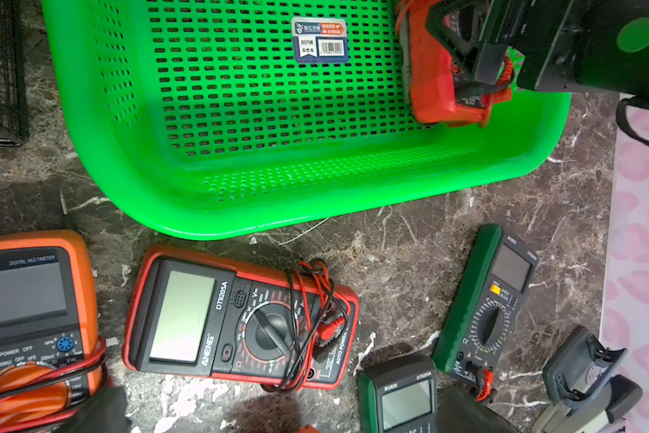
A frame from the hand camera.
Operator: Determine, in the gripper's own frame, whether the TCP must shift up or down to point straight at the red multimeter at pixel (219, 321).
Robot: down
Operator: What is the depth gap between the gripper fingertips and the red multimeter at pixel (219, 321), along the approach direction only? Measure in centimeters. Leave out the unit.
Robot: 12.7
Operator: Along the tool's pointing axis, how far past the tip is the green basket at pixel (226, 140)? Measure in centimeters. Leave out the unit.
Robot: 19.7
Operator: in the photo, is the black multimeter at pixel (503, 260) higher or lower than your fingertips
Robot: higher
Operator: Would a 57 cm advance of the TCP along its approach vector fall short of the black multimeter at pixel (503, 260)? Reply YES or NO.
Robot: NO
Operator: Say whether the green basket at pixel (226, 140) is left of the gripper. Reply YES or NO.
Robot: YES
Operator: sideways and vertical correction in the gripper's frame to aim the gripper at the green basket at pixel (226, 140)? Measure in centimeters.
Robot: left: 4.5, then up: 2.3
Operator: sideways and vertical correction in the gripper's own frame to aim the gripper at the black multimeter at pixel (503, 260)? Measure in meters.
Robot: right: 0.252, then down: 0.119
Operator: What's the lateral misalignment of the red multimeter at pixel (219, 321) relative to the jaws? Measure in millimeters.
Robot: left: 48
